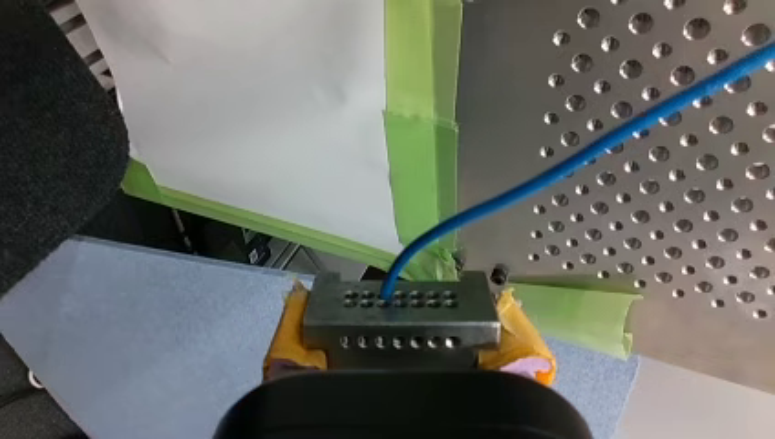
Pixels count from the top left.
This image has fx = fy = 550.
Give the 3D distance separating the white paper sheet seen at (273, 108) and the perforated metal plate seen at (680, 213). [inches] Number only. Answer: 9.6
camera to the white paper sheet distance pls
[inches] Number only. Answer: 13.9
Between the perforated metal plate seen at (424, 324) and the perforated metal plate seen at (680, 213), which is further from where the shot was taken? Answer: perforated metal plate seen at (680, 213)
